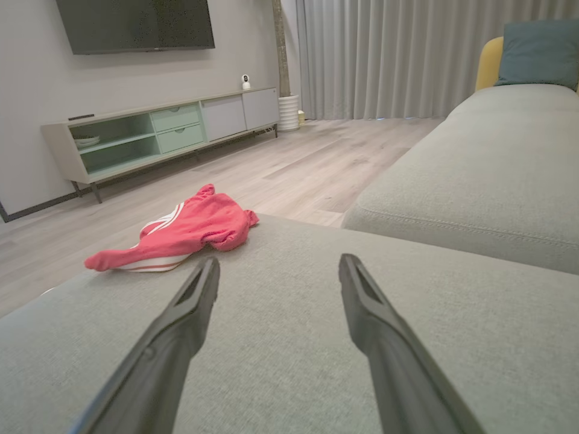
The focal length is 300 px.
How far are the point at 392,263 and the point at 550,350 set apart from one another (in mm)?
154

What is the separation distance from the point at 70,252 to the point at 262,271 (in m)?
1.353

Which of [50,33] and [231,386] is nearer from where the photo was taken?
[231,386]

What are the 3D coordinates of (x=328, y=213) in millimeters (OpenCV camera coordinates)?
(177, -13, 1373)

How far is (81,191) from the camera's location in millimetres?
2075

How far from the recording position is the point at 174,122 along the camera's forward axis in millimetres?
2216

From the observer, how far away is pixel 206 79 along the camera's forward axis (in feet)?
9.217

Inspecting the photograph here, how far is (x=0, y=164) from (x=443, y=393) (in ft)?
7.949

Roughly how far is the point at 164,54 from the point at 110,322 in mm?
2701

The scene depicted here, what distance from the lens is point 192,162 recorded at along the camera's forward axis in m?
2.607

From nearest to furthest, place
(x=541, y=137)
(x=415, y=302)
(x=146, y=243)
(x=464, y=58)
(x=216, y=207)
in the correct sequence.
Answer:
(x=415, y=302) → (x=146, y=243) → (x=216, y=207) → (x=541, y=137) → (x=464, y=58)

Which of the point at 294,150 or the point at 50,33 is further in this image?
the point at 294,150

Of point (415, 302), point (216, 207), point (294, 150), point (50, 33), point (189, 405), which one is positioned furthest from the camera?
point (294, 150)

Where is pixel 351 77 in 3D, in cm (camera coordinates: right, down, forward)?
(73.1, -163.9, 366.6)

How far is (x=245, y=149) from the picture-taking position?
289.1 cm

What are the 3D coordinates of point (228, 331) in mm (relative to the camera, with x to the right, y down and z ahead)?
(-54, 103, 256)

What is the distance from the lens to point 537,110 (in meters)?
1.126

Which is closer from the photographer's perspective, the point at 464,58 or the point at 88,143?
the point at 88,143

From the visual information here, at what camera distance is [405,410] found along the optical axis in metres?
0.056

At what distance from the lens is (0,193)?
1698 mm

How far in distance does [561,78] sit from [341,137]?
1.551 m

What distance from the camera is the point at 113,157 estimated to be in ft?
6.998

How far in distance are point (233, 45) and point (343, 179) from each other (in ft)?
6.894
